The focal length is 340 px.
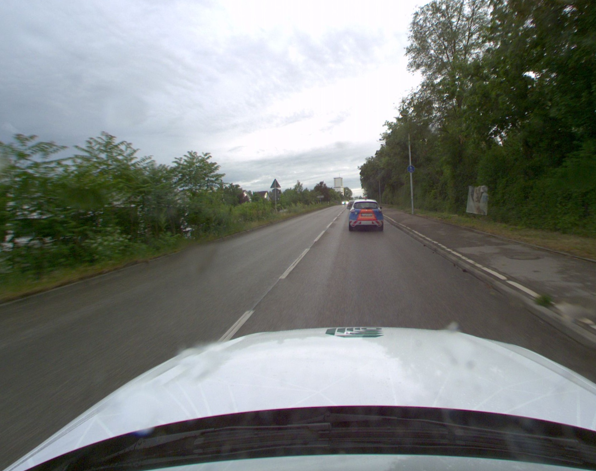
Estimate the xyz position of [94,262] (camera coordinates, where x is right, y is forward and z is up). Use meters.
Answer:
(-4.56, 8.81, -0.54)

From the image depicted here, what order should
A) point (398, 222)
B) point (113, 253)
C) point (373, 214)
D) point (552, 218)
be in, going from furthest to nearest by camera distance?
point (398, 222)
point (373, 214)
point (552, 218)
point (113, 253)

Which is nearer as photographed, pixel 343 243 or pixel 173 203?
pixel 343 243

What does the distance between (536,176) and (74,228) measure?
15.7 meters

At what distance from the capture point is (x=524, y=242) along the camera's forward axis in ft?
29.4

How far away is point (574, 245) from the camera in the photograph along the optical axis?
766cm

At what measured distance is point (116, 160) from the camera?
1038 centimetres

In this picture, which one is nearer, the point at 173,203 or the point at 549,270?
the point at 549,270

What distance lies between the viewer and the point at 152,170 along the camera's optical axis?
1115cm

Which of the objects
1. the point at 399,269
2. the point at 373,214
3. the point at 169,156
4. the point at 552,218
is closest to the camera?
the point at 399,269

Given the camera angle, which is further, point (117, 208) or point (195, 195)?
point (195, 195)

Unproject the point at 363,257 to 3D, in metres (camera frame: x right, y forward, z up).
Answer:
(1.80, 9.07, -0.56)

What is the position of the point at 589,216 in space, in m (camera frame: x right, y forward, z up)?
(8.27, 8.62, 0.47)

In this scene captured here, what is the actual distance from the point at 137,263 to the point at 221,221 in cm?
789

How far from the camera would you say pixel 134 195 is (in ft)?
39.8

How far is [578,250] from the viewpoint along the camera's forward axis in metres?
7.07

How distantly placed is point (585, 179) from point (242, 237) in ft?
40.7

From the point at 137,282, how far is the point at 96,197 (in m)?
3.32

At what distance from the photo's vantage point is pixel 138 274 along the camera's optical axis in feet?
27.3

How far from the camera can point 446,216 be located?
65.4 feet

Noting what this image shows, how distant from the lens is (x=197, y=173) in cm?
1414

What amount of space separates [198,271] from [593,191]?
34.3 ft

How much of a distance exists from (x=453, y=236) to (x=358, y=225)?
492 cm
